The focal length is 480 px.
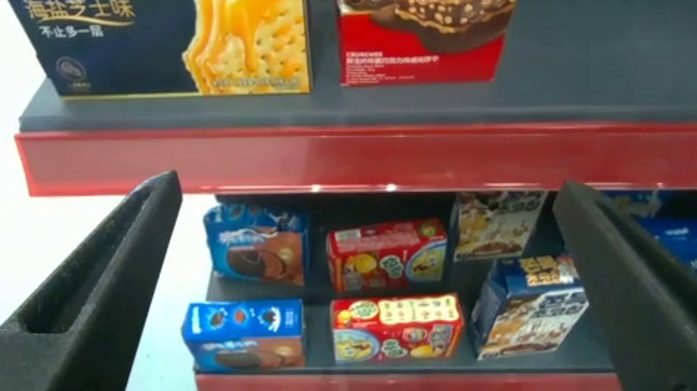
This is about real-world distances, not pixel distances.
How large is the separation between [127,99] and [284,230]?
28.0cm

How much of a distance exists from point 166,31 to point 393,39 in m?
0.123

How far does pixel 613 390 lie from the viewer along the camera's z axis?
0.572 m

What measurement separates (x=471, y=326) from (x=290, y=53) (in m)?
0.420

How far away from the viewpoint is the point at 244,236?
1.844 ft

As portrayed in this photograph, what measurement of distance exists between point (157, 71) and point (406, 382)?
17.39 inches

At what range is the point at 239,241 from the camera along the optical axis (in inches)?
22.39

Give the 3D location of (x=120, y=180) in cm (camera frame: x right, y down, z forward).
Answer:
(-13.9, -0.9, 29.8)

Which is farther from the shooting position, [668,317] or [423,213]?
[423,213]

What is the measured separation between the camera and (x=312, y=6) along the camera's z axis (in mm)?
291

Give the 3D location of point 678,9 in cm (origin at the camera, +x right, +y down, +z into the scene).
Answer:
(23.8, -13.4, 37.9)

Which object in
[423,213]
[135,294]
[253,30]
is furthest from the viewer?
[423,213]

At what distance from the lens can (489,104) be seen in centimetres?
29.7

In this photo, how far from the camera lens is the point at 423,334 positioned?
549 mm

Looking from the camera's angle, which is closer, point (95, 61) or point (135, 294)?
point (135, 294)

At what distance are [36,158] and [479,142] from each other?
26.3 centimetres

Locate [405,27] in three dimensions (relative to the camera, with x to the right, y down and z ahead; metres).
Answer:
(0.030, -0.091, 0.277)

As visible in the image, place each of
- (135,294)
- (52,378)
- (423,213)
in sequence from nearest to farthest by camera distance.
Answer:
(52,378), (135,294), (423,213)

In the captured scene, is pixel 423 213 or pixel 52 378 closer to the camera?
pixel 52 378

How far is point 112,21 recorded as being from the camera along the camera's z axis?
0.862 feet

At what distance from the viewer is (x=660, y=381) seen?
0.295 ft

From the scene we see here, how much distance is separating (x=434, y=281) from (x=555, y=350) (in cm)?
15.6

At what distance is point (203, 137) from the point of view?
0.285 m
